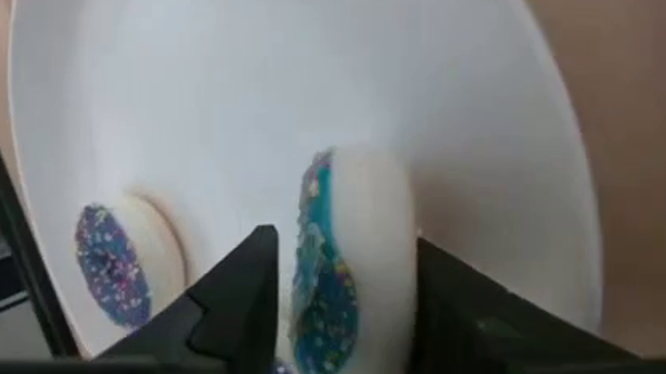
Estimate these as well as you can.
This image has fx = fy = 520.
[request] Which is nearer the left edge of the frame, the small blue donut at (106, 254) or the small teal donut at (322, 331)?
[reply] the small blue donut
[request] If a robot misplaced the small teal-iced sprinkled donut at (354, 277) onto the small blue donut at (106, 254)'s location, which direction in the image fixes it, left or right?
[reply] right
